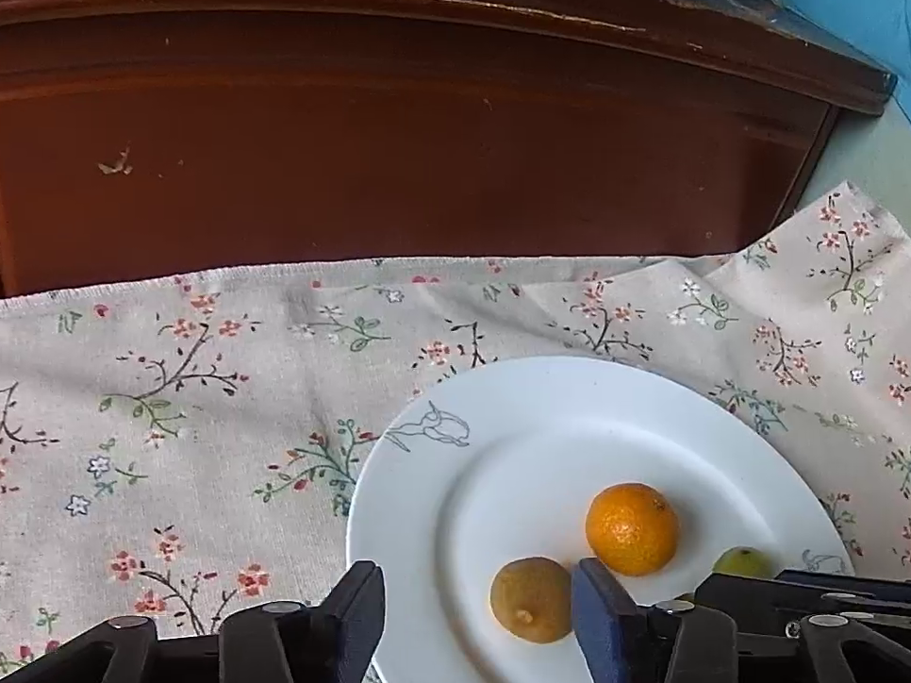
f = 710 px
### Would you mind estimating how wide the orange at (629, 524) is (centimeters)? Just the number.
3.3

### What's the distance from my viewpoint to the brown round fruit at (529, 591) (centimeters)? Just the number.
21.7

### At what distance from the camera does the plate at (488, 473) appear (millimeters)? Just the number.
264

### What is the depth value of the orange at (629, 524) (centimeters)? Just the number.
23.6

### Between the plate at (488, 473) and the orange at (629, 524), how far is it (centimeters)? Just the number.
5.8

